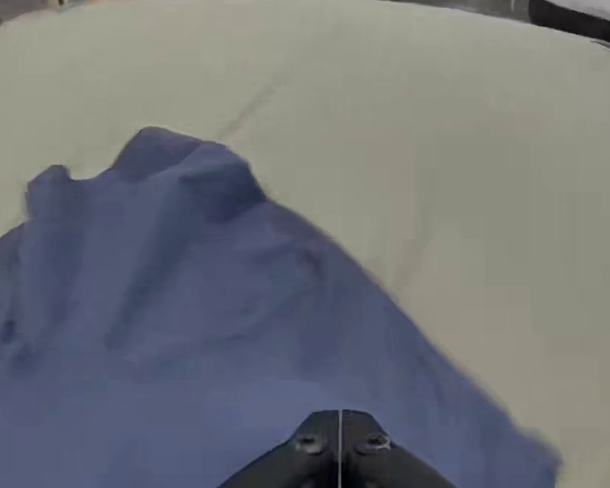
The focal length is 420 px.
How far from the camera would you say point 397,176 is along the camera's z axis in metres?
0.30

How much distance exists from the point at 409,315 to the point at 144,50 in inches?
21.14

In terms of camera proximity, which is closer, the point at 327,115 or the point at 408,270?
the point at 408,270

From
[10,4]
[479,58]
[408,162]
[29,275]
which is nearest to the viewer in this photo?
[29,275]

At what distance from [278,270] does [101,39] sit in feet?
2.04

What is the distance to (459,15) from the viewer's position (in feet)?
2.05

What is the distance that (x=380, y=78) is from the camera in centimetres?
42.2

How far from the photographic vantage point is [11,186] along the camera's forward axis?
319mm

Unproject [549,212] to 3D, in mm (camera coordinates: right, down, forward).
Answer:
(175, -22, 265)

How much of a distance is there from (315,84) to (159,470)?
374 millimetres

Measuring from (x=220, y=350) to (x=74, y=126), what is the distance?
1.085 ft

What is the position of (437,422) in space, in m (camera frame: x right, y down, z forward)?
(0.054, 0.074, 0.157)

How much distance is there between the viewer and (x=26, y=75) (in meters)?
0.54

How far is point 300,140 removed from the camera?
1.101 feet

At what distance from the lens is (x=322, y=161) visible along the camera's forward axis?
1.030 feet

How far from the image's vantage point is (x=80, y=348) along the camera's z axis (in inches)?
7.27

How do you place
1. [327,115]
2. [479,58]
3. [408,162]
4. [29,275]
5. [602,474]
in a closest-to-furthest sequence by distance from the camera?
[602,474]
[29,275]
[408,162]
[327,115]
[479,58]

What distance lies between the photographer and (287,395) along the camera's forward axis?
16.8cm

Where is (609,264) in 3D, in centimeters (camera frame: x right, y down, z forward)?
(20.2, 1.4, 22.8)

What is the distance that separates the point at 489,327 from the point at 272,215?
14.6cm

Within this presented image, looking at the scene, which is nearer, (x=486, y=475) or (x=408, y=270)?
(x=486, y=475)

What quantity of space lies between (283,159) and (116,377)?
202 mm

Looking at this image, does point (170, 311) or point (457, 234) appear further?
point (457, 234)
